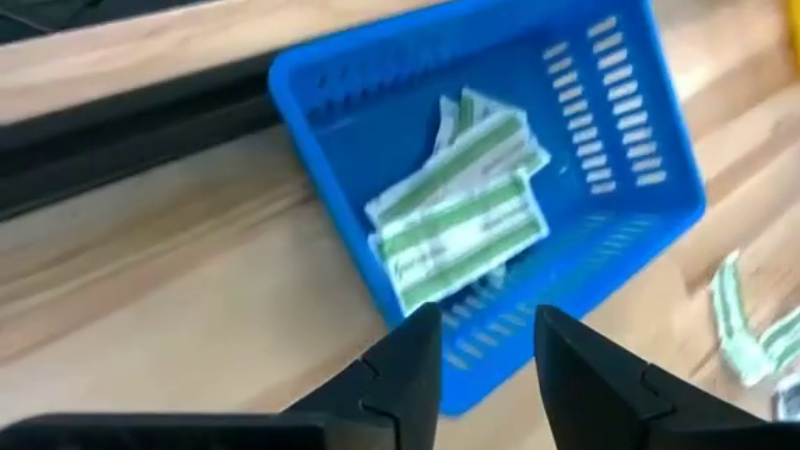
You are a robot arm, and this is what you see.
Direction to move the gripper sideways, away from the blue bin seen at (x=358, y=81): right.
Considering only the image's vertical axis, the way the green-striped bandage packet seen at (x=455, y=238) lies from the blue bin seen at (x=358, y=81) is down.
